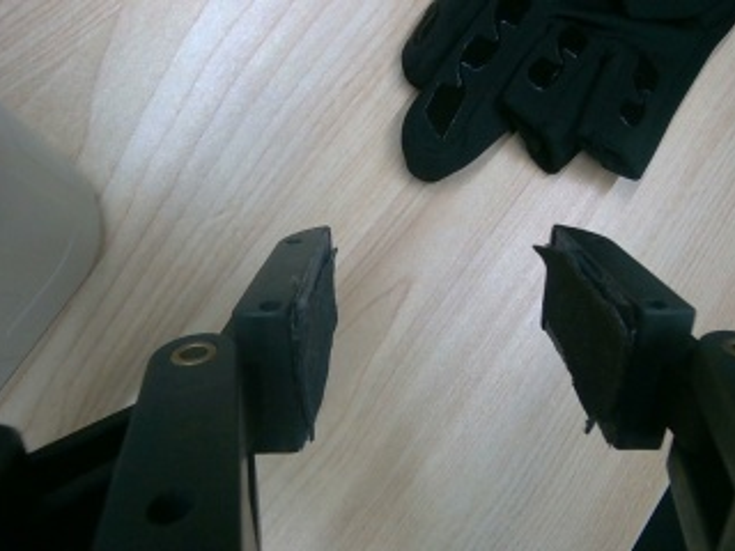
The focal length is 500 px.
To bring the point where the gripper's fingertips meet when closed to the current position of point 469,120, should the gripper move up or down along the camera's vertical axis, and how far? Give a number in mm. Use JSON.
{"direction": "up", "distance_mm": 49}

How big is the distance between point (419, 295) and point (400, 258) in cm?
1.5

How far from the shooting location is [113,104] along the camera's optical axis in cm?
17.4

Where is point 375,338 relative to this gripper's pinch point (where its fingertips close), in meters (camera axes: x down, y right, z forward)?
(0.026, -0.011, 0.067)

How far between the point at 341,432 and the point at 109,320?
8.4 centimetres

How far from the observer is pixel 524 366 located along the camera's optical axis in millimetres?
177

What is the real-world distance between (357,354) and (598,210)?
0.349 feet

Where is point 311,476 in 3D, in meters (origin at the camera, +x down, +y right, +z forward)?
(0.067, -0.018, 0.168)

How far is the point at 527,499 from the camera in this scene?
0.173 metres

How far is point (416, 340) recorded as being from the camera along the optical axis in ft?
0.573

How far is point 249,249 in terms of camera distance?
6.81 inches

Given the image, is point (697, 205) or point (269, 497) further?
point (697, 205)

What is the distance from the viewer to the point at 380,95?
0.596 ft

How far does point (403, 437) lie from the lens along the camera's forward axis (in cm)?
17.1

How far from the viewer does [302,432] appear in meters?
0.086

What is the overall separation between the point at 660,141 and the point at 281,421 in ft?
0.564

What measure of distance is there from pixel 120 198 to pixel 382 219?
8.7 centimetres

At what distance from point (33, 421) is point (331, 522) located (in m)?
0.099

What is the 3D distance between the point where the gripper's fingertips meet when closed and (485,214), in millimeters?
82

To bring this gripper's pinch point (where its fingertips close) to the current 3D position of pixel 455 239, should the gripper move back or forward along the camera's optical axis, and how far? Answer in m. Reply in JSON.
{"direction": "forward", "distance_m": 0.072}

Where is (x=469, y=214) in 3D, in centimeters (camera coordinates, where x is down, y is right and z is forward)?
(-2.2, 3.8, 18.0)

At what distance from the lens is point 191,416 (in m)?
0.065

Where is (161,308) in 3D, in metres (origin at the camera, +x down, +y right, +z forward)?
(0.011, -0.067, 0.169)
